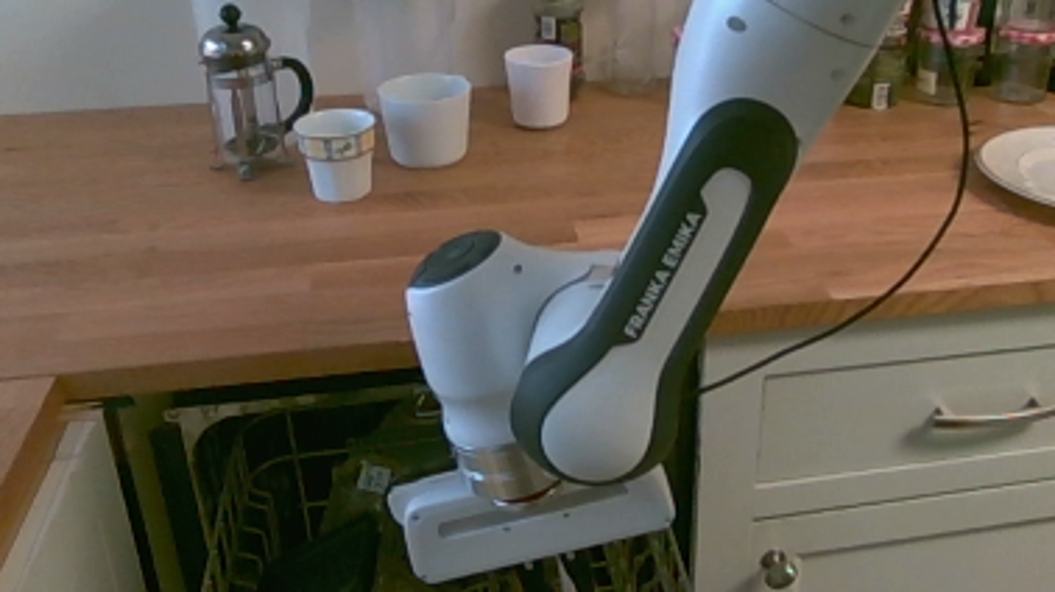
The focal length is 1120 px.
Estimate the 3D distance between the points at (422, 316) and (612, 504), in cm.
20.9
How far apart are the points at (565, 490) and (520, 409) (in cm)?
16.8
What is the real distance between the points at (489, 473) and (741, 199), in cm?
28.7
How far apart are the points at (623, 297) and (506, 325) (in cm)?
13.0
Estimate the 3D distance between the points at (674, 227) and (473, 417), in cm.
22.8
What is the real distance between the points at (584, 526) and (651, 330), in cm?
25.2
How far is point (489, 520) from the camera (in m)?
0.820
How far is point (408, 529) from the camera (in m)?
0.815
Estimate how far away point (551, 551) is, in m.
0.832
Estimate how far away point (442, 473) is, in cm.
81.3
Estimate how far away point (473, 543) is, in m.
0.824
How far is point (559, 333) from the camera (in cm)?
68.6
